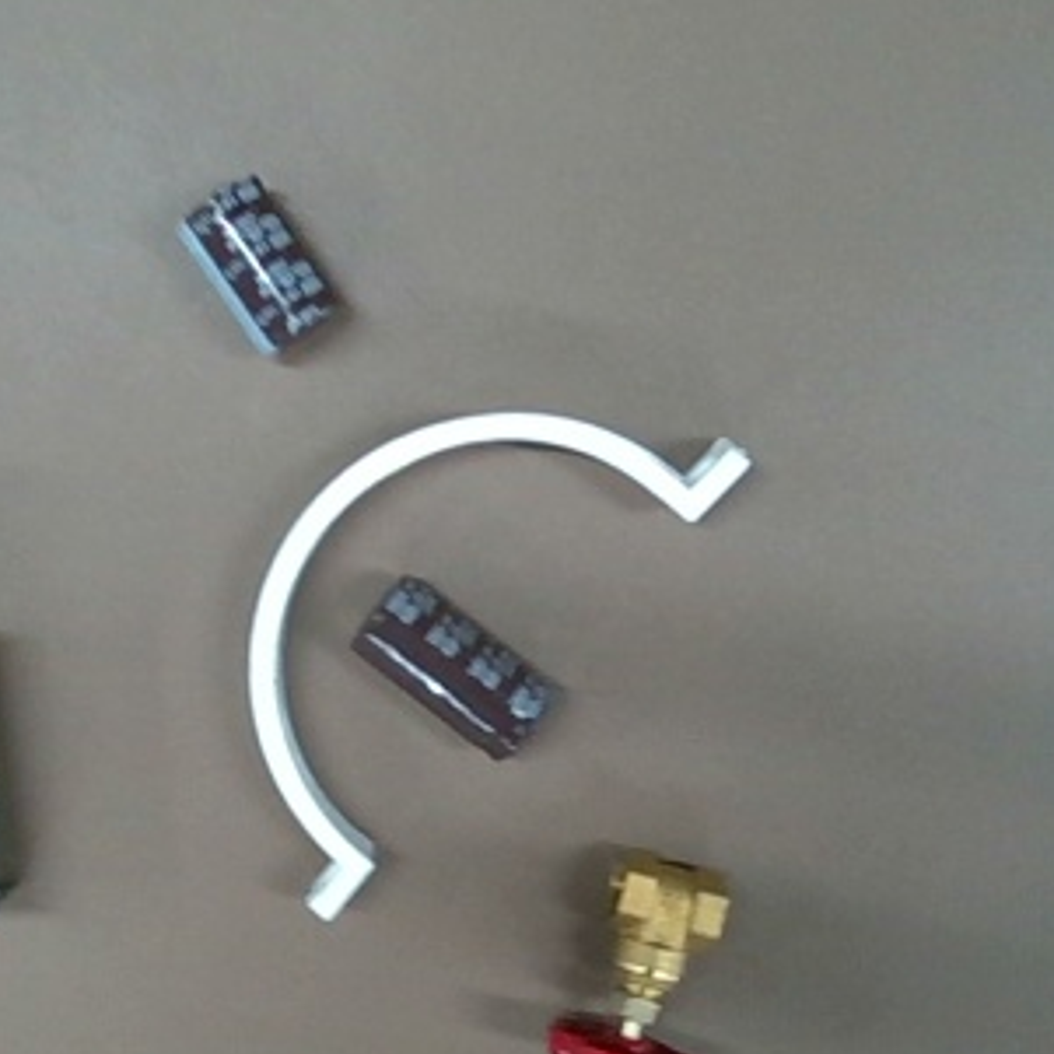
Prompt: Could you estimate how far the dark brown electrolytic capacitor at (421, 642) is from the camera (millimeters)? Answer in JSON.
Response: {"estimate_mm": 421}

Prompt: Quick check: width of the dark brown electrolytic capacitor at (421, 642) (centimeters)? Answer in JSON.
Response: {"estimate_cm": 3.0}

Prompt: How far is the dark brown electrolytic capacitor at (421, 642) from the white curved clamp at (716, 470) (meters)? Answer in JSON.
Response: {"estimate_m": 0.103}

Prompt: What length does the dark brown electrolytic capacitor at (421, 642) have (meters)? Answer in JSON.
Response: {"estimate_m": 0.061}

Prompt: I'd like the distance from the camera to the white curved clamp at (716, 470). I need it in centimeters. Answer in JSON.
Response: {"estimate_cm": 40.9}

